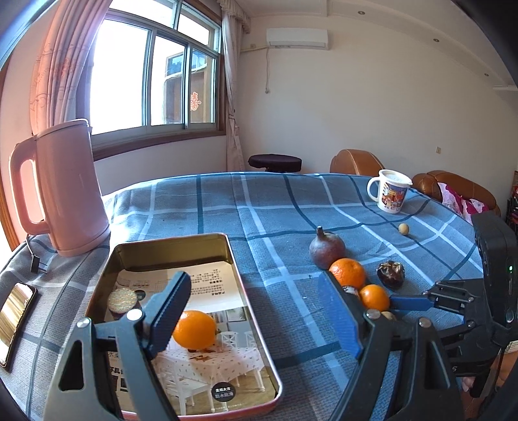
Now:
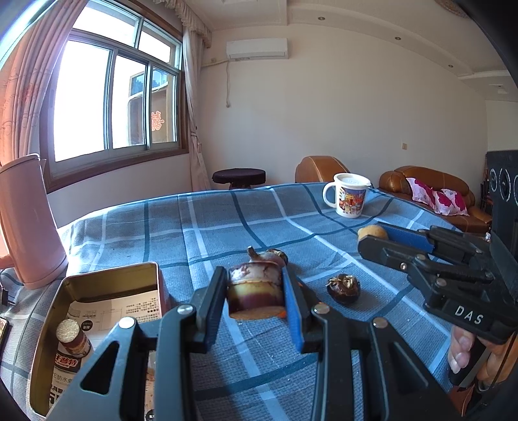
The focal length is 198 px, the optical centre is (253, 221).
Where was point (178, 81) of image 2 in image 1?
[217, 64]
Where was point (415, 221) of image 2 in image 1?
[448, 224]
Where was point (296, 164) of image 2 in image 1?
[332, 156]
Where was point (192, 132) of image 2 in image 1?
[230, 115]
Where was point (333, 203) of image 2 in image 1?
[376, 197]
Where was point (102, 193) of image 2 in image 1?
[138, 168]
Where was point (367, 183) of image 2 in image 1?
[409, 182]
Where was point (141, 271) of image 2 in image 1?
[206, 241]
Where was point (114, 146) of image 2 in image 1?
[152, 123]
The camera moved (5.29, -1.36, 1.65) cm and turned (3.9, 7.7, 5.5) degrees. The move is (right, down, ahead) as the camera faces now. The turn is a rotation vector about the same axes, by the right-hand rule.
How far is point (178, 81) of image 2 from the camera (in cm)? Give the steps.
In image 1: (217, 64)
Lens distortion: too large to triangulate
Depth ≈ 179.4 cm
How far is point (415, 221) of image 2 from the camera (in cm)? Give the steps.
In image 1: (448, 224)
Lens distortion: too large to triangulate
Depth ≈ 35.2 cm
